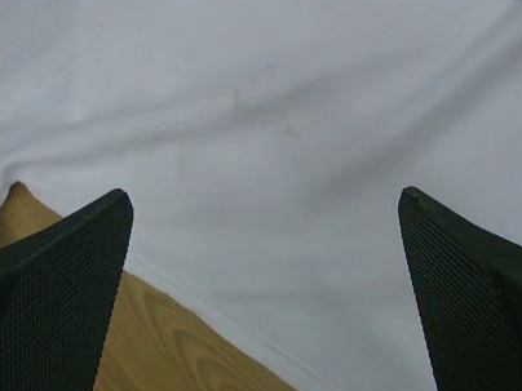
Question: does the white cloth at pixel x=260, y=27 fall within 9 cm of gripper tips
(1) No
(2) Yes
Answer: 1

